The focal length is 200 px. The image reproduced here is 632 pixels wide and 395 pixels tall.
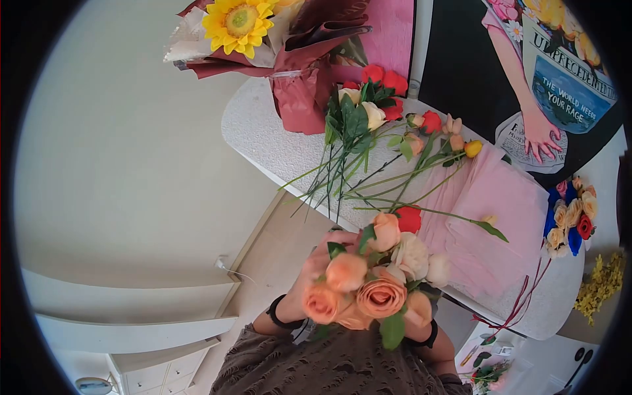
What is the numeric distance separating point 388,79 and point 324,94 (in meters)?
0.149

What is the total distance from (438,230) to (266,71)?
42.7 centimetres

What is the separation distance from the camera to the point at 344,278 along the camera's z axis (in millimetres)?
124

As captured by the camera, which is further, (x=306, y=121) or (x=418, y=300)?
(x=306, y=121)

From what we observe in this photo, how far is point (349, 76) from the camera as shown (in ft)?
1.495

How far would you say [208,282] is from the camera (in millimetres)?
1128

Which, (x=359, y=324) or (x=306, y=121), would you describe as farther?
(x=306, y=121)

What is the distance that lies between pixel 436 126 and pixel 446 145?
49 millimetres

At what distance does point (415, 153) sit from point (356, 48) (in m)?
0.280

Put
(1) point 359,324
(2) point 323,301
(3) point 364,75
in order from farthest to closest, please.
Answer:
(3) point 364,75 > (1) point 359,324 > (2) point 323,301

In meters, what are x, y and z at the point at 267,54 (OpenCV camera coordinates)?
(-0.081, -0.213, 0.228)

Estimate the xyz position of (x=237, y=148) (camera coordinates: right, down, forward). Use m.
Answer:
(-0.243, -0.147, 0.521)

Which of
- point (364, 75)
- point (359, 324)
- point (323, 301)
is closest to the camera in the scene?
point (323, 301)

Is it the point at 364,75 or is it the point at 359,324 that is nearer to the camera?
the point at 359,324

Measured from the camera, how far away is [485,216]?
299mm

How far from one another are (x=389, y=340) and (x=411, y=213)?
0.240m

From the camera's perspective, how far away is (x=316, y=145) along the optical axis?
1.522 ft

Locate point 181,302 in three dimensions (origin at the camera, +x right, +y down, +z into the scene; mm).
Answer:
(-960, 681, 983)

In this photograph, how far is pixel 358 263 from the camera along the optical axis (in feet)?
0.435

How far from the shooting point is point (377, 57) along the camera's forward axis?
1.227 ft

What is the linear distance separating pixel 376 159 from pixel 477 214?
0.807 ft

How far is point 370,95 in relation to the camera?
15.44 inches

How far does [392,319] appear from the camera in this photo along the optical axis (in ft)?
0.513
